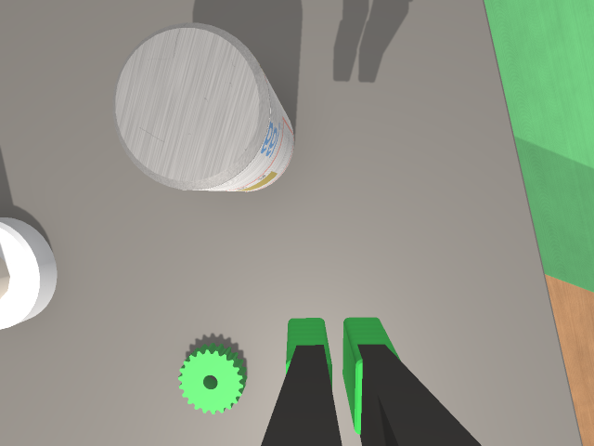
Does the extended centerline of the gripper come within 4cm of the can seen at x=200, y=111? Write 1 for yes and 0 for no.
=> 0
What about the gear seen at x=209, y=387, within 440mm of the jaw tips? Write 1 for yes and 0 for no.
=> 1
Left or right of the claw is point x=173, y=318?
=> left
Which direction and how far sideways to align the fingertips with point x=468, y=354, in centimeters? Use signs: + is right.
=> 11.9
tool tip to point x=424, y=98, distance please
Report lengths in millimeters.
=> 210
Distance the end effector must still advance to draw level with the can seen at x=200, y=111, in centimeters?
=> 6.8
